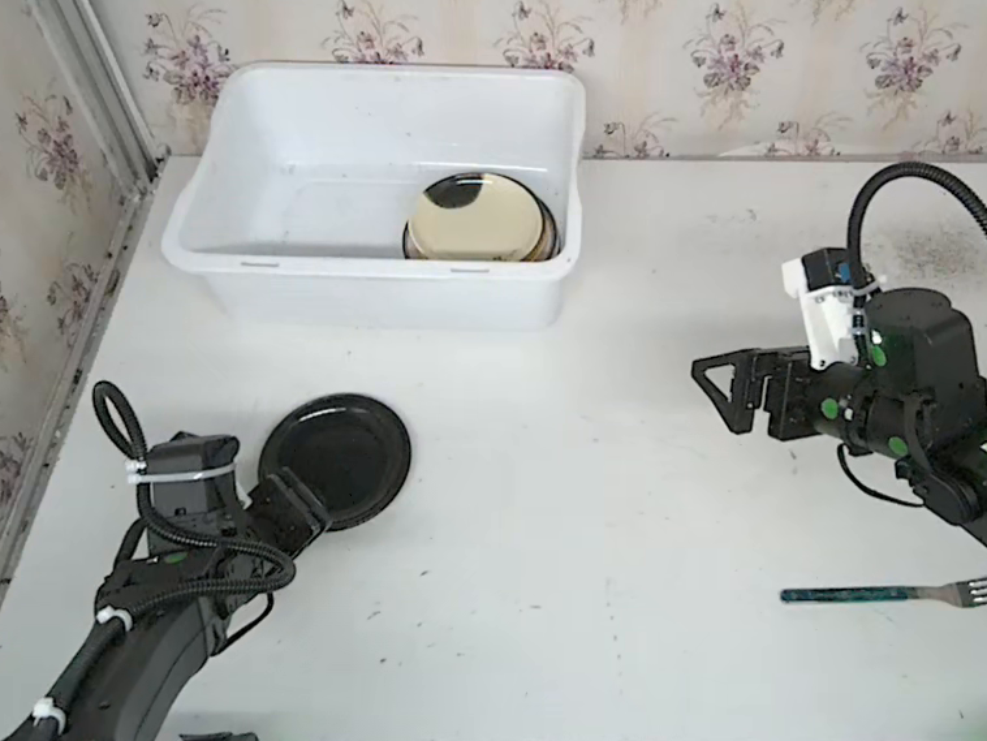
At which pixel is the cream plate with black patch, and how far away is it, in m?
(464, 218), 1.103 m
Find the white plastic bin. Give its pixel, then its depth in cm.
(291, 209), 119.0 cm
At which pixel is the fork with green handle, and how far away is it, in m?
(985, 587), 0.872 m
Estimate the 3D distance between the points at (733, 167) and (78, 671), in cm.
95.3
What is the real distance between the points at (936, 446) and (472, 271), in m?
0.467
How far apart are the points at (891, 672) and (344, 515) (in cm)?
51.6
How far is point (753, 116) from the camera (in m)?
1.254
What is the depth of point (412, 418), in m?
0.997
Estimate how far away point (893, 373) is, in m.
0.644
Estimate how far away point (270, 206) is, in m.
1.193
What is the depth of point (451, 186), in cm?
110.2
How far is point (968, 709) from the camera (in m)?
0.820
